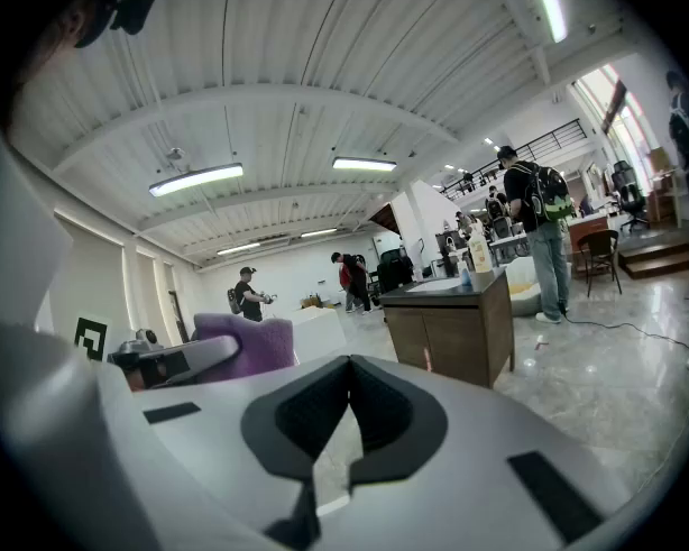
depth gap point (244, 217) vs point (324, 334):
3.7 ft
far object point (415, 310) vs point (401, 187):
Point (401, 187)
camera range to point (281, 189):
9.5 ft
point (385, 174) distance to camera:
11.4 ft
depth to point (229, 319):
0.5 ft
